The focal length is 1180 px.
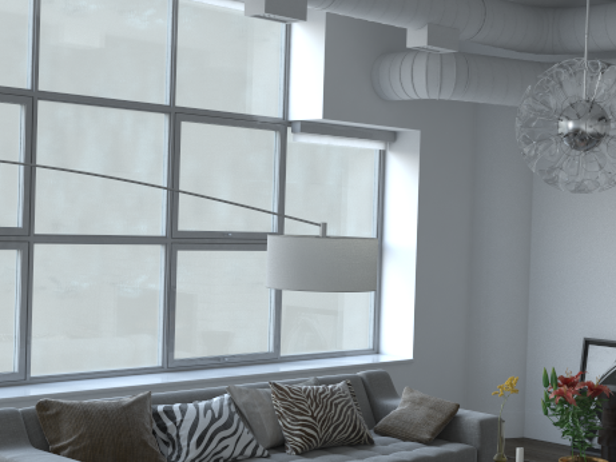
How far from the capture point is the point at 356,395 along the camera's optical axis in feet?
21.3

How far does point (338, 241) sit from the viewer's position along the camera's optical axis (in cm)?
440

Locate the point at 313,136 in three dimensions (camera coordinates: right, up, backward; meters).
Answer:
(0.04, 0.62, -7.81)

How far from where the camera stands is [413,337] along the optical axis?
319 inches

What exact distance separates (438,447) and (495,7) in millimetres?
2973

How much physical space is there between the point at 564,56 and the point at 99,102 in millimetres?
3408

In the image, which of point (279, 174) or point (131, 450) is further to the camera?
point (279, 174)

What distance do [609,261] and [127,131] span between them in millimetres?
18234

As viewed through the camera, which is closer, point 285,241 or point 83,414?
point 285,241

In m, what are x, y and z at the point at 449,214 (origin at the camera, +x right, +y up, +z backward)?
(1.00, 0.12, -8.33)

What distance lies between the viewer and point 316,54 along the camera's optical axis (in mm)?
7495

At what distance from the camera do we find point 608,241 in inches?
315

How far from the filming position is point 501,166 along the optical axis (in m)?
8.41

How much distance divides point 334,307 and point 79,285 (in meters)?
8.41

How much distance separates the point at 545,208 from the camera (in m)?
8.38

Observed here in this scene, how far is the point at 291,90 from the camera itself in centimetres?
765

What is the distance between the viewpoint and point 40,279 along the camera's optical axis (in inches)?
916

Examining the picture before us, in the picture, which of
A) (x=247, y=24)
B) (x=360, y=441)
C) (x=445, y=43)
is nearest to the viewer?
(x=360, y=441)

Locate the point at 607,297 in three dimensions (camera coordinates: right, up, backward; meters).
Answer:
(2.05, -0.45, -8.00)

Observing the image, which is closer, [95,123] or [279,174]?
[279,174]

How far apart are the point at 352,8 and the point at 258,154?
2186 centimetres

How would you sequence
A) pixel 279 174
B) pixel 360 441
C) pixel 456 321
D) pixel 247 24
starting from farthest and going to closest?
1. pixel 247 24
2. pixel 456 321
3. pixel 279 174
4. pixel 360 441

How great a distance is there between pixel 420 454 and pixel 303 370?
1.76m
